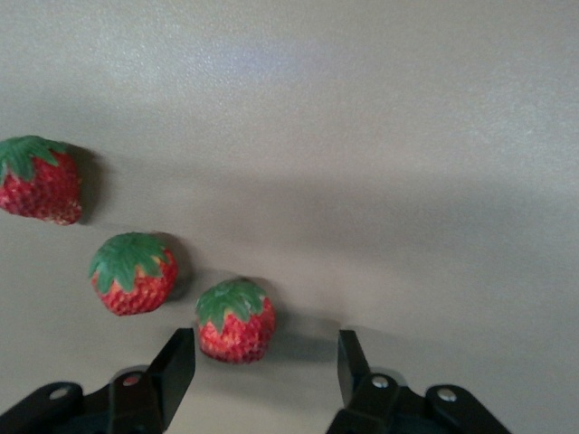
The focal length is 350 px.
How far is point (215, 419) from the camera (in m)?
0.172
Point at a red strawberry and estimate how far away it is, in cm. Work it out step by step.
Pixel: (236, 314)
Edge pixels: (232, 280), (240, 363)
Apparent size = sqrt((240 - 232)^2 + (363 - 280)^2) = 83 px
True size ≈ 3.2 cm
Distance = focal length * true size / apparent size = 350 * 3.2 / 83 = 13.5 cm
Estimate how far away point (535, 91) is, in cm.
12.8
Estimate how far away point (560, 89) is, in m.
0.127
